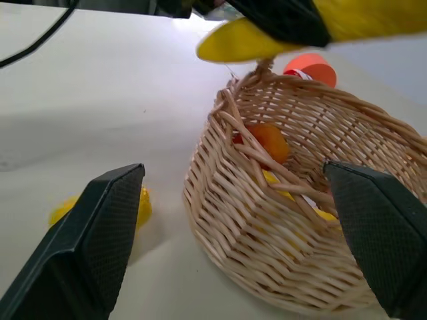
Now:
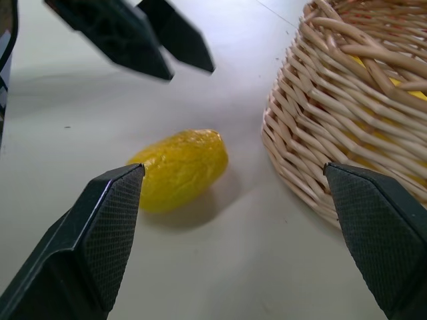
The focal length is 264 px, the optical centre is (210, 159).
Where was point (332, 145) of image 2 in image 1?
[230, 219]
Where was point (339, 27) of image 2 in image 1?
[234, 127]
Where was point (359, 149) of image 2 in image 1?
[248, 228]
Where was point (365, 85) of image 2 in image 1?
[250, 178]
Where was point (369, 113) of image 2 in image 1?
[253, 201]
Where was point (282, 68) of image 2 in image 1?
[199, 143]
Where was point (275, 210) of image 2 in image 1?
[186, 268]
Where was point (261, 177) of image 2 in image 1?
[179, 235]
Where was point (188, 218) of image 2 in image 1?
hidden
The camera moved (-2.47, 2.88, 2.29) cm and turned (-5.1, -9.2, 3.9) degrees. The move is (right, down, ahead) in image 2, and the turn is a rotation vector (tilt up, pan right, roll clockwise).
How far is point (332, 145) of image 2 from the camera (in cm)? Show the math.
In image 1: (230, 219)
Lens distortion: small
With the camera's turn undone = (230, 219) rotated by (5.1, 9.2, -3.9) degrees = (276, 193)
Parallax in x = 276 − 332 = -56 px
Pixels from centre = 276 − 210 = 66 px
Depth = (focal length × move right − pixels from centre × move ahead) / parallax = (264 × (-2.47) − 66 × 2.29) / (-56) = (-652.08 − 151.14) / (-56) = -803.22 / (-56) = 14.3 cm
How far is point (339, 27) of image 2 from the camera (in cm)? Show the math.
In image 1: (234, 127)
Lens distortion: small
With the camera's turn undone = (234, 127) rotated by (5.1, 9.2, -3.9) degrees = (275, 98)
Parallax in y = 98 − 27 = 71 px
Pixels from centre = 98 − 159 = -61 px
Depth = (focal length × move down − pixels from centre × move ahead) / parallax = (264 × 2.88 − (-61) × 2.29) / 71 = (760.32 − (-139.69)) / 71 = 900.01 / 71 = 12.7 cm
